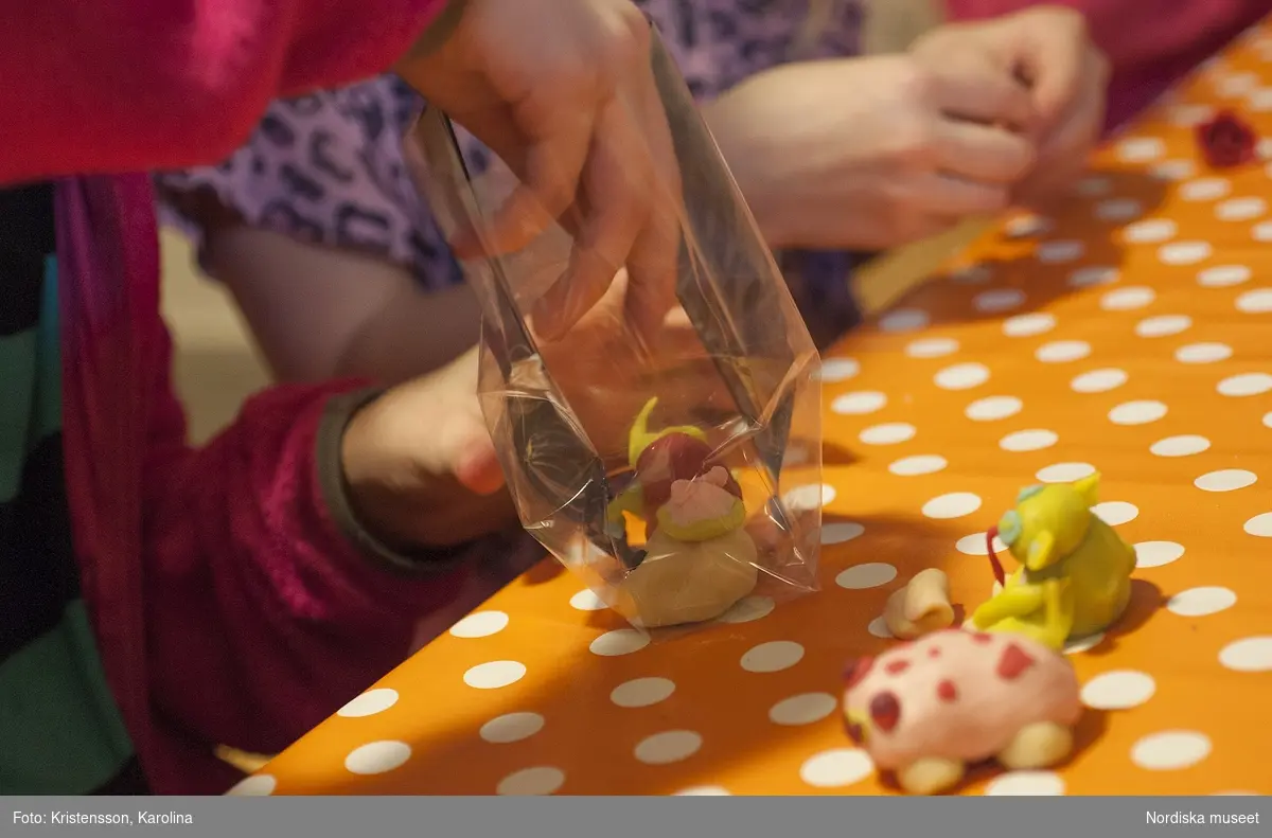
- Any idea how wide the yellow clay figure is? Round it. Tell me briefly.
- Something like 2 inches.
- Teleop here, how wide is the clear plastic bag at (651, 408) so I can set the jaws? Round it. Answer in a sentence.
- It's about 4 inches across.
